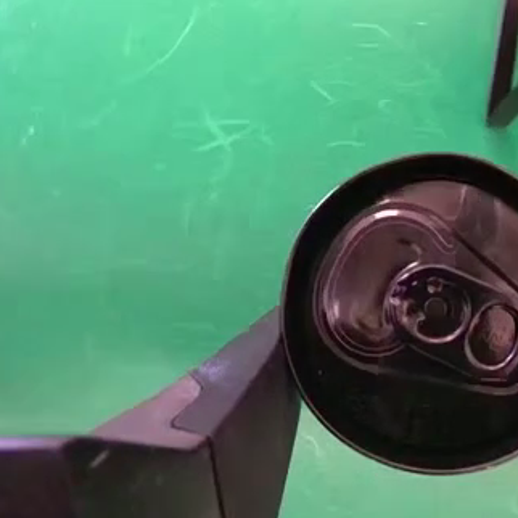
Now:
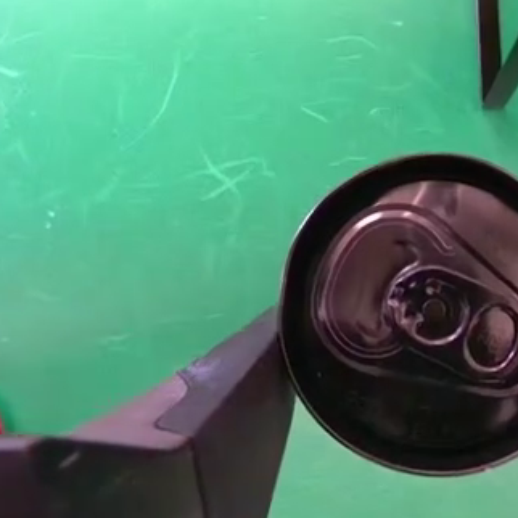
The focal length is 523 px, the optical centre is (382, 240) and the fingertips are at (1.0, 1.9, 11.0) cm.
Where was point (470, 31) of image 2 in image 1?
[490, 44]
